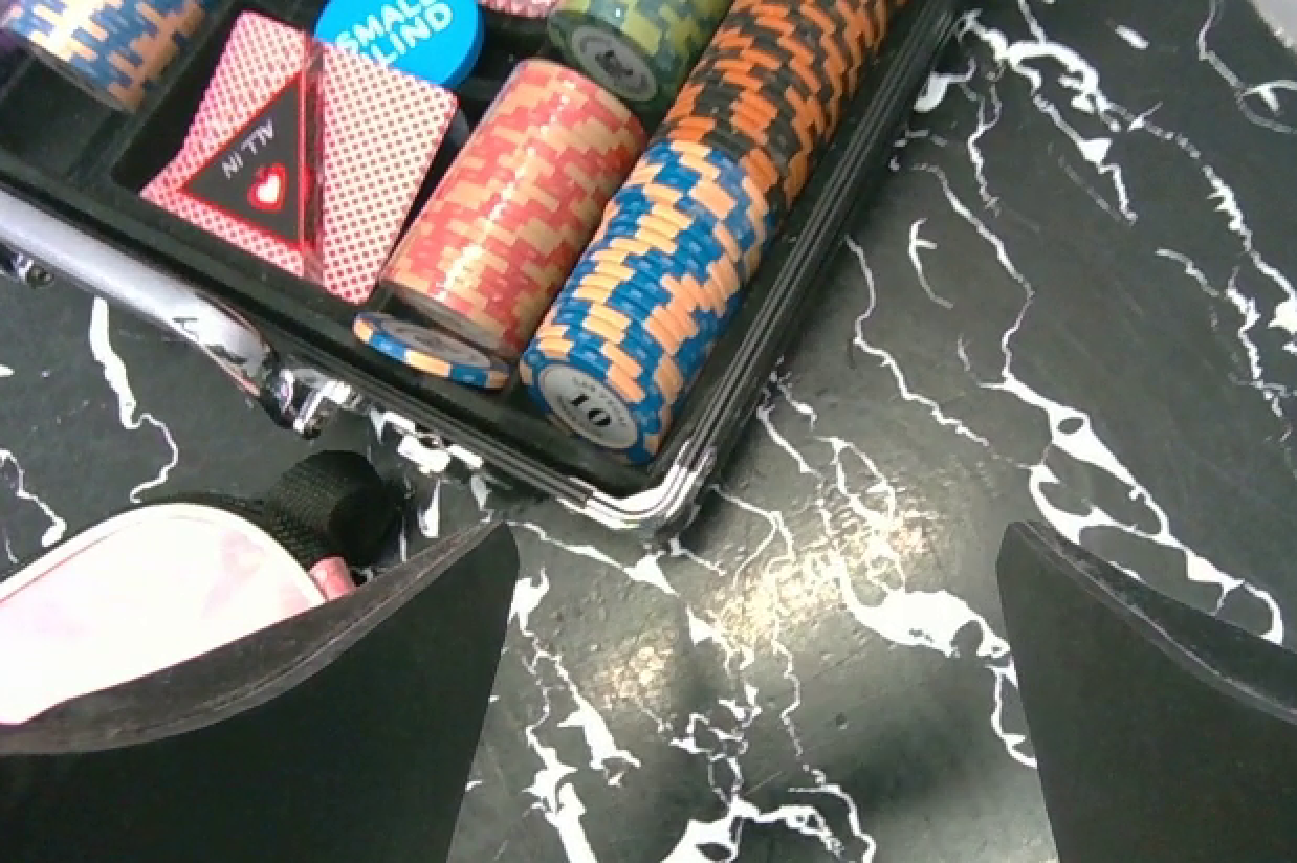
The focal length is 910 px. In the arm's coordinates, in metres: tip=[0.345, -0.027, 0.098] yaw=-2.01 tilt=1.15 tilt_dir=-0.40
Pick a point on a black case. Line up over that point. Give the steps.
Black case: at (32, 172)
Where the gripper would land: (790, 600)
Gap right in the image ~ -0.197 m
Gap up in the image ~ 0.109 m
Image right, in the arm's axes = (cos(yaw), sin(yaw)) = (cos(-2.01), sin(-2.01)) = (-0.425, -0.905)
Image up, in the arm's axes = (-sin(yaw), cos(yaw)) = (0.905, -0.425)
Move = gap right * image right + gap up * image up = -0.197 * (-0.425, -0.905) + 0.109 * (0.905, -0.425) = (0.182, 0.132) m
Target = tip + move = (0.345, -0.027) + (0.182, 0.132) = (0.527, 0.105) m
Length of the move = sqrt(0.182**2 + 0.132**2) = 0.225 m
Lined up already (within 0.02 m)? 0.225 >= 0.02, so no
